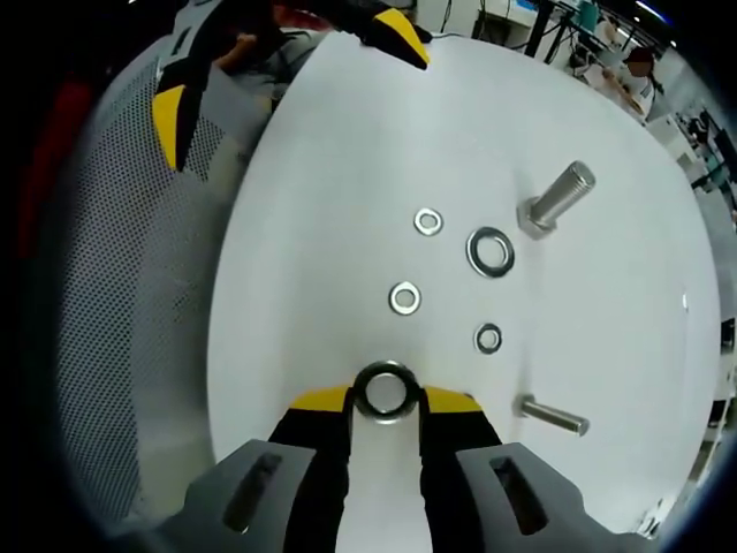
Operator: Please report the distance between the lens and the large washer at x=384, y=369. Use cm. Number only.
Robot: 13.0
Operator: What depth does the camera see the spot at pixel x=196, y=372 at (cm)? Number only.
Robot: 14.1
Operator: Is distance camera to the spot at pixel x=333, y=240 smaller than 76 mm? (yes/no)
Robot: no
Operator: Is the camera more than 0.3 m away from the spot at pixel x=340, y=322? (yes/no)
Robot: no
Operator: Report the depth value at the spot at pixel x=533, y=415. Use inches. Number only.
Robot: 4.2
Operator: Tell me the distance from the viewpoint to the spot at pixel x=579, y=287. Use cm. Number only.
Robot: 14.1
